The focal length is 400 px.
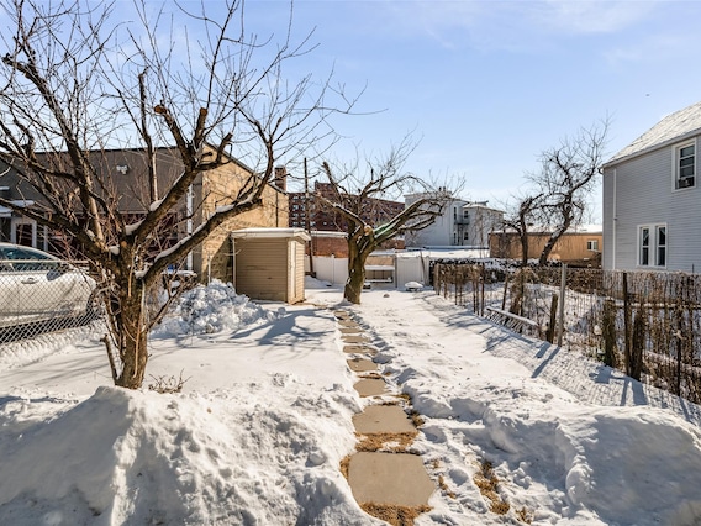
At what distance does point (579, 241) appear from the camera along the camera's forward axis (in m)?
36.9

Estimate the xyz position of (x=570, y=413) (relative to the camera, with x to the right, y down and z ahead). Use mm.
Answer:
(1879, 1281, 3420)

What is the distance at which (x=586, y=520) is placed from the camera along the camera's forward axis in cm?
240

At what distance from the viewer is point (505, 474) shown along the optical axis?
9.75 ft

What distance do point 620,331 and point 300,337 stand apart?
5389 millimetres

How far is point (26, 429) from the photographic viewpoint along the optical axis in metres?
2.65

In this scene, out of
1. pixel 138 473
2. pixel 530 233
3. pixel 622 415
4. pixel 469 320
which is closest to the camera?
pixel 138 473

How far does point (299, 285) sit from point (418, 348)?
8041mm

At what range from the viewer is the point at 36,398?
322 cm

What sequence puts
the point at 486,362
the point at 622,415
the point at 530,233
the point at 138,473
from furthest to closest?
the point at 530,233, the point at 486,362, the point at 622,415, the point at 138,473

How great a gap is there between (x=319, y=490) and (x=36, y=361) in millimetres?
5233

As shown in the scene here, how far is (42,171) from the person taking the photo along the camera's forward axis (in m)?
2.76

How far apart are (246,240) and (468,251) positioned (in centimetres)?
3121

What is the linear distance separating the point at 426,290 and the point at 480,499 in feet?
53.0

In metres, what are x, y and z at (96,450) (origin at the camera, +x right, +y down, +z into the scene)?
(-1.57, 1.16, 2.44)

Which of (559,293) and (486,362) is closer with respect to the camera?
(486,362)

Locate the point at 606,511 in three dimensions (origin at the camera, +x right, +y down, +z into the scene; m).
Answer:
(1.57, 1.53, 2.47)

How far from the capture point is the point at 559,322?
7.21 m

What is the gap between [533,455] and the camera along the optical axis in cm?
313

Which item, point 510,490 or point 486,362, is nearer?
point 510,490

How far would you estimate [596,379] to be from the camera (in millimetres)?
5366

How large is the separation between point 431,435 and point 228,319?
6.01 m

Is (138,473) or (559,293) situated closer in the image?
(138,473)
